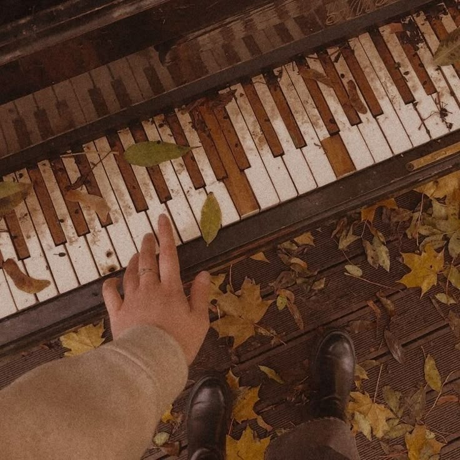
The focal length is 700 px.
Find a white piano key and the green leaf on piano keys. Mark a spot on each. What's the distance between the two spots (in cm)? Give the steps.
White piano key: at (34, 251), depth ≈ 80.8 cm
Green leaf on piano keys: at (154, 152), depth ≈ 81.2 cm
Offset across the image ≈ 17.9 cm
Depth offset = 81.2 − 80.8 = 0.4 cm
Distance = √(offset across the image² + depth offset²) = √(17.9² + 0.4²) = 17.9 cm
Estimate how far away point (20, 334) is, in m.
0.797
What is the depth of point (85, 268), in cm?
80.9
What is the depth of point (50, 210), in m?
0.811
